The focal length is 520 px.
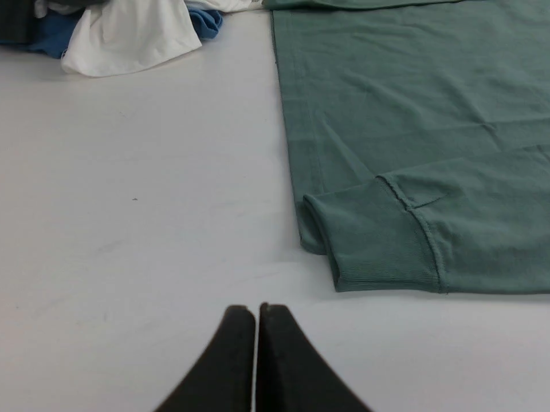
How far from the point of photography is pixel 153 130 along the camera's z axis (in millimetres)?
436

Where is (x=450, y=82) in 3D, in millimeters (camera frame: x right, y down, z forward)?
(150, -107, 459)

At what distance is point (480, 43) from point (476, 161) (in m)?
0.192

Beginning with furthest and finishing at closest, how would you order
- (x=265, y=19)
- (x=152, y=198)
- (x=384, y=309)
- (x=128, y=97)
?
(x=265, y=19) → (x=128, y=97) → (x=152, y=198) → (x=384, y=309)

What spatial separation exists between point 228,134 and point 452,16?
312 millimetres

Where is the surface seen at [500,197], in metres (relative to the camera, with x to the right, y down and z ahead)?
(0.150, -0.006, 0.356)

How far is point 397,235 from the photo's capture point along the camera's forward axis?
32.1 centimetres

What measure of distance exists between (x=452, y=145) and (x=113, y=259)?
0.876 ft

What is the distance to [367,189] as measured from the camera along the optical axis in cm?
35.6

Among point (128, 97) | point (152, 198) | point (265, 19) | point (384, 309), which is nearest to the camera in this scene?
point (384, 309)

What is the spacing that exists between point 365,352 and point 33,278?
198 millimetres

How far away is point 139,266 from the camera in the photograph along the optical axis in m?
0.312

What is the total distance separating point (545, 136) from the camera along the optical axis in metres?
0.400

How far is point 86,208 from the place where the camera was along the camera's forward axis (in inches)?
14.00

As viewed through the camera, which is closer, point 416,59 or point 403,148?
point 403,148

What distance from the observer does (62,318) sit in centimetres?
28.2

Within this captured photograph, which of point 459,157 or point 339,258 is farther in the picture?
point 459,157

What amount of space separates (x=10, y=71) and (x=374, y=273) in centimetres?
44.7

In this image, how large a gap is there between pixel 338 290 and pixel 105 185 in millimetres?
192

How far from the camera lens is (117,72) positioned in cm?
52.6

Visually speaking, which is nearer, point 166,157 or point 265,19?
point 166,157

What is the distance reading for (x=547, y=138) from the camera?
0.399 metres

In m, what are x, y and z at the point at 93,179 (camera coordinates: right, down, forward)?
(-0.136, -0.020, 0.382)
